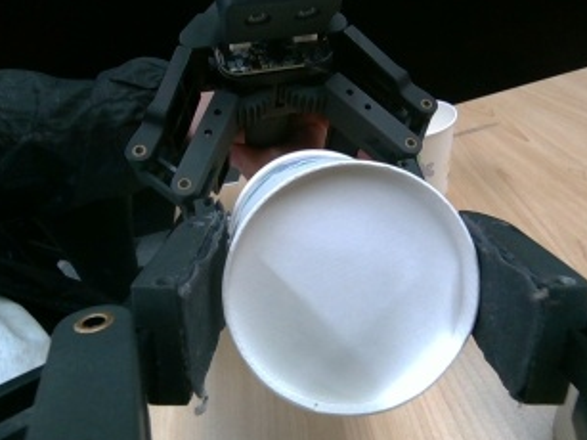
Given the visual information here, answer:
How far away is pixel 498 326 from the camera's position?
0.263ft

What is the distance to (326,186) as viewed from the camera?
0.084m

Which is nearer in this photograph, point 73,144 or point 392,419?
point 392,419

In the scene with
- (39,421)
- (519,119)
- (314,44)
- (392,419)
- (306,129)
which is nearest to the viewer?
(39,421)

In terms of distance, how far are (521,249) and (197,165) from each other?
0.117m

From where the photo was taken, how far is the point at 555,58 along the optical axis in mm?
1047

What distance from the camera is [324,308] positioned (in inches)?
3.43

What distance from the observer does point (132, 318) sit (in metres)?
0.070

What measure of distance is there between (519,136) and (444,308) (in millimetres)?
439

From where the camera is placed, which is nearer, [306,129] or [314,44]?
[314,44]

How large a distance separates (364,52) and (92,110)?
8.37 inches

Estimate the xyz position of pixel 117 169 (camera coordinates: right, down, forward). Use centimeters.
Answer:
(-13.4, -3.9, 32.2)

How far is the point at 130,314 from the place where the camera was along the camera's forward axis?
70 millimetres

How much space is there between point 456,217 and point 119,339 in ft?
0.215

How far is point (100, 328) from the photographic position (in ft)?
0.219

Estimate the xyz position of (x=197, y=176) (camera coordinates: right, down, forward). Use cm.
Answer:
(-3.6, -1.6, 15.8)

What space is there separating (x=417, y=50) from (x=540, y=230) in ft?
2.573

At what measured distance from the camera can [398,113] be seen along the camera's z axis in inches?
7.29

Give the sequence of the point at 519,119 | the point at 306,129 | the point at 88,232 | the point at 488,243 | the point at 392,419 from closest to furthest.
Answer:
the point at 488,243 < the point at 306,129 < the point at 392,419 < the point at 88,232 < the point at 519,119

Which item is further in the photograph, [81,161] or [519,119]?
[519,119]

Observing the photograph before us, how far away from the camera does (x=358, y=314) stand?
8.7 centimetres

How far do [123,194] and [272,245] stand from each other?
0.293 meters

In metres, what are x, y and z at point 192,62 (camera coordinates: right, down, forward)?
(-0.043, -0.066, 0.176)
